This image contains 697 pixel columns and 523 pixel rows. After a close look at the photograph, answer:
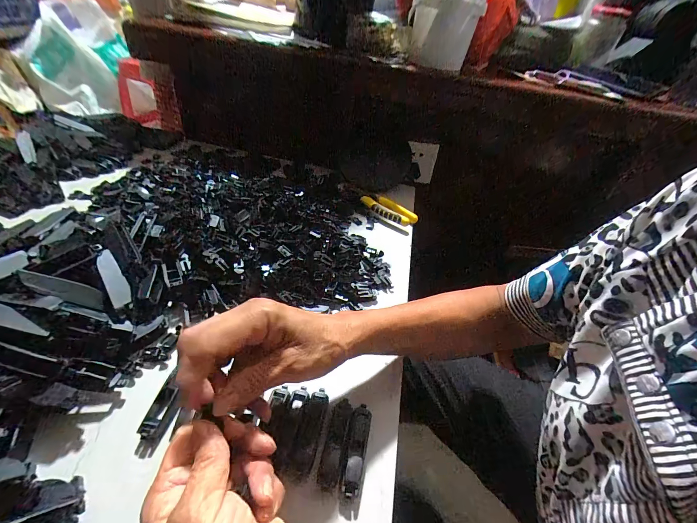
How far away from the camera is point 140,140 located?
25.75 inches

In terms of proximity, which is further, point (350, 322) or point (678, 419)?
point (350, 322)

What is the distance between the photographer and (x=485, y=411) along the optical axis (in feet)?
1.360

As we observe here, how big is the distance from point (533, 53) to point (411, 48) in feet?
1.072

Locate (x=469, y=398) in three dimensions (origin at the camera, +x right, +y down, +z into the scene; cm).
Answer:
(16.4, 18.5, 42.0)

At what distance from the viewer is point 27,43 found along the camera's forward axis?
155.3cm

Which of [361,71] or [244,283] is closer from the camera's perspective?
[244,283]

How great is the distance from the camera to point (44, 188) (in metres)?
0.483

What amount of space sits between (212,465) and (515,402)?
379mm

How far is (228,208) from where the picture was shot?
42.7cm

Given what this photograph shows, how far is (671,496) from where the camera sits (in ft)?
0.493

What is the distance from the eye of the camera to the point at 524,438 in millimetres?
399

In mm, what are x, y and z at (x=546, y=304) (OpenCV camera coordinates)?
(179, 39, 281)

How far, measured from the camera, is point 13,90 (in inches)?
60.27

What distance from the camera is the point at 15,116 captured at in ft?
5.047

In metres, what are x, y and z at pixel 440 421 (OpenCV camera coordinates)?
(0.128, 0.223, 0.432)

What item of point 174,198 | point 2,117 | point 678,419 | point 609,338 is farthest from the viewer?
point 2,117

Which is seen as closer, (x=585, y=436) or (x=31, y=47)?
(x=585, y=436)

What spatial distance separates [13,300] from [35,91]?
7.014ft

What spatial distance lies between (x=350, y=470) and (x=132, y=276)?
0.286m

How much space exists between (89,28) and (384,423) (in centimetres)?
250.8

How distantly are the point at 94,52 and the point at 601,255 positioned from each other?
2.532 metres

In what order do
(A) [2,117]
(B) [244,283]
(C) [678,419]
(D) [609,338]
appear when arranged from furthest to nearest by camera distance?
(A) [2,117]
(B) [244,283]
(D) [609,338]
(C) [678,419]
